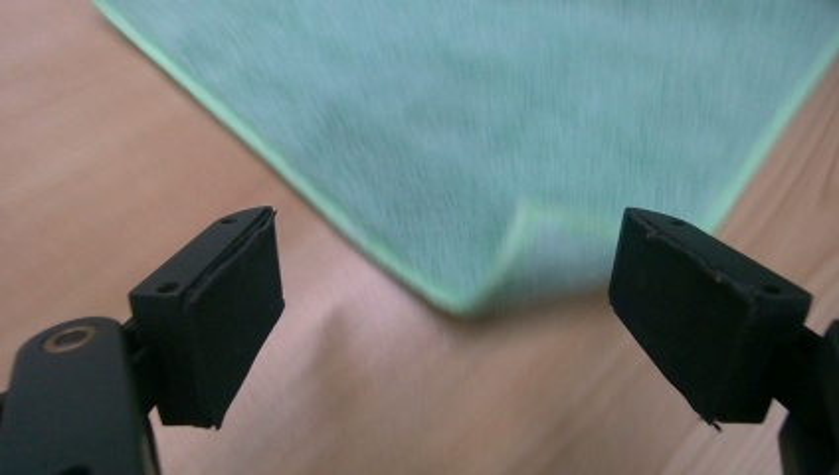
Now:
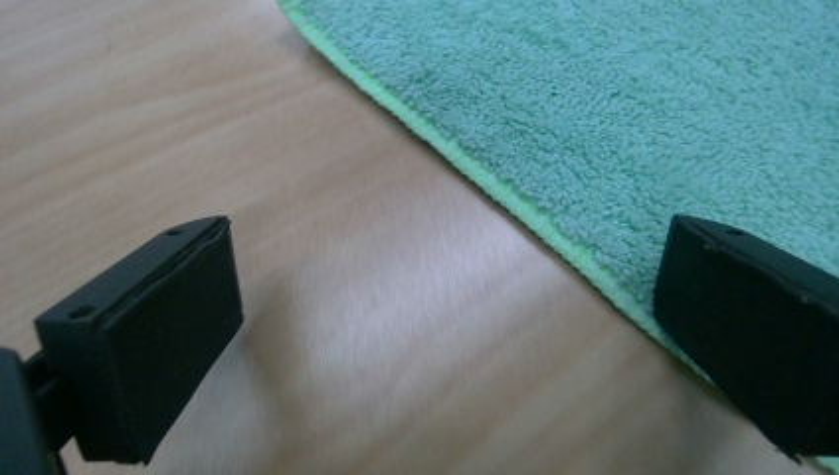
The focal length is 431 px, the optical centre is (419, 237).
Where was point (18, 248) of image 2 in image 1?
out of view
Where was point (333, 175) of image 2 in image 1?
[122, 121]
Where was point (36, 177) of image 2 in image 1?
out of view
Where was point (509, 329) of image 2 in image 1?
hidden
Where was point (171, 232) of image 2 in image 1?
on the gripper
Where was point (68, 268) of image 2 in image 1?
out of view
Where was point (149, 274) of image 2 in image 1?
on the gripper
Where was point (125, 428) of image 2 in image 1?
on the gripper
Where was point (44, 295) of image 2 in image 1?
out of view
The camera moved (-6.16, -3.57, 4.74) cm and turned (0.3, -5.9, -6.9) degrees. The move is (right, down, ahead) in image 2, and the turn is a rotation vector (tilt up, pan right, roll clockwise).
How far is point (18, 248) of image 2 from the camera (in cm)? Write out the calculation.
In image 1: out of view, so can't triangulate
Estimated depth ≈ 11.2 cm
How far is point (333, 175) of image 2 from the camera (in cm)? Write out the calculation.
In image 1: (122, 121)
Lens distortion: small
Without the rotation = (122, 121) rotated by (-0.3, 5.9, 6.9) degrees = (198, 100)
Parallax in x = 198 - 333 = -135 px
Pixels from centre = 198 - 419 = -221 px
Depth = (focal length * move right - pixels from centre * move ahead) / parallax = (431 * (-6.16) - (-221) * 4.74) / (-135) = (-2654.96 - (-1047.54)) / (-135) = -1607.42 / (-135) = 11.9 cm
